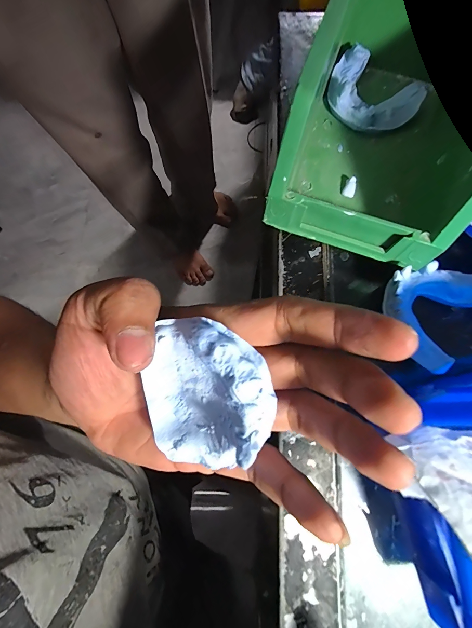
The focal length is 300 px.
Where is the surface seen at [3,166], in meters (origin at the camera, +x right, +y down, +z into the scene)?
(-0.884, -0.562, 1.130)

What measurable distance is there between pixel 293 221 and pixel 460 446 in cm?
13.9

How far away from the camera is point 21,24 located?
0.34 m

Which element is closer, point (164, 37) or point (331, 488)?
point (331, 488)

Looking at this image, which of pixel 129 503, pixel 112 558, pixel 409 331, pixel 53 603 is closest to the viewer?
pixel 409 331

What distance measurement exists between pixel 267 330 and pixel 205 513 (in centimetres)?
42.5

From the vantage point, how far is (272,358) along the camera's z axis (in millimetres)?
128

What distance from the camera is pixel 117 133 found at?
1.713 feet

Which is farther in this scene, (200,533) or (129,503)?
(200,533)

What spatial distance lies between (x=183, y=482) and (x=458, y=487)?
0.41m

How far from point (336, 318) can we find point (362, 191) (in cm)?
13.9

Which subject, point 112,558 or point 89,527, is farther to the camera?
point 112,558

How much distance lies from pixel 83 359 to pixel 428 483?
0.481 feet

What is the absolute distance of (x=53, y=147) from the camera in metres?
1.06

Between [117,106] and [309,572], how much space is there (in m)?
0.63

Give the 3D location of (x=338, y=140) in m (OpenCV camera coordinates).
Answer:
(0.074, -0.126, 0.215)

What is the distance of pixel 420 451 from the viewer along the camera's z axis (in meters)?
0.12

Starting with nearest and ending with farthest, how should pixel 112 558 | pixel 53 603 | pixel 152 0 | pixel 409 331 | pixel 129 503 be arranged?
pixel 409 331, pixel 53 603, pixel 112 558, pixel 129 503, pixel 152 0

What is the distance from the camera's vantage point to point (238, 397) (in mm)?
103

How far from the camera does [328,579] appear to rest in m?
0.16

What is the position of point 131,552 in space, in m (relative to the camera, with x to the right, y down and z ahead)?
(-0.094, 0.214, 0.267)

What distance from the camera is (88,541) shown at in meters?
0.22

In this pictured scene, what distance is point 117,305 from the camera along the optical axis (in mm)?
113
